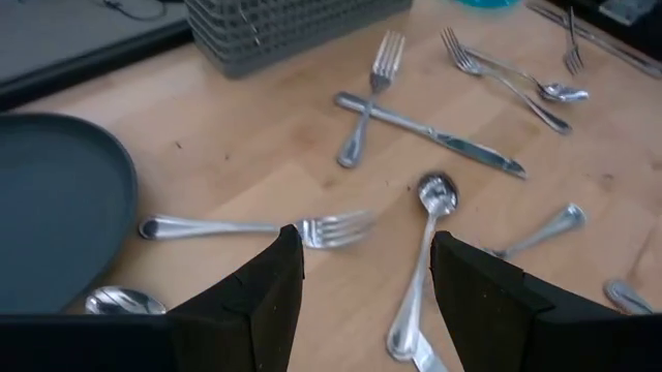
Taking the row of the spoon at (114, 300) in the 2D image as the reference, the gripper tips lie above it.
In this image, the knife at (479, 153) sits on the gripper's right.
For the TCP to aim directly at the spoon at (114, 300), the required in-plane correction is 15.6 cm left and 8.9 cm down.
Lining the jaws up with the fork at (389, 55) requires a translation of 5.7 cm right and 7.0 cm up.
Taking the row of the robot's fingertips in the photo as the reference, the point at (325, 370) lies below it.
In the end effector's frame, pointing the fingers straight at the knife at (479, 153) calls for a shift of 13.9 cm right and 2.7 cm down.
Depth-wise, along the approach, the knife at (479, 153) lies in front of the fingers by 24.0 cm.
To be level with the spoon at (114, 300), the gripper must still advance 8.5 cm.
